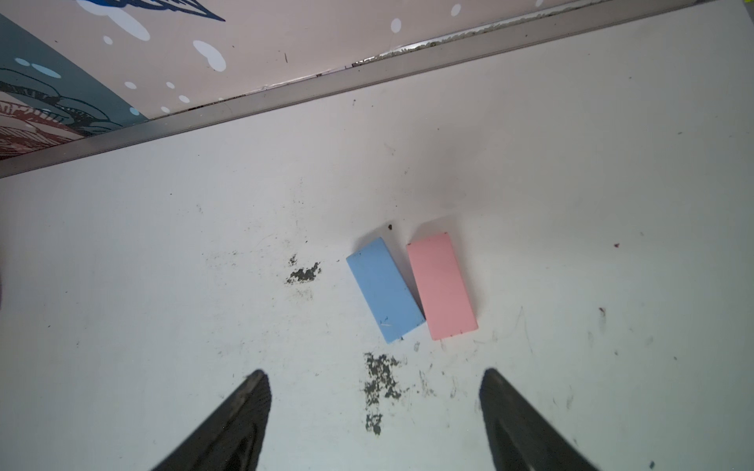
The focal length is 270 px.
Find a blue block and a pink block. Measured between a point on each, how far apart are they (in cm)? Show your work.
Blue block: at (396, 313), depth ≈ 17.3 cm
Pink block: at (443, 295), depth ≈ 17.0 cm
Difference in the image plane ≈ 3.2 cm
Depth difference = 17.3 − 17.0 = 0.3 cm
Straight-line distance = √(difference in the image plane² + depth difference²) = √(3.2² + 0.3²) = 3.2 cm
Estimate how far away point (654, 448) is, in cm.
14.8
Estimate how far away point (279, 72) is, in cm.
25.5
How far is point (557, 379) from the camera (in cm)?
16.3
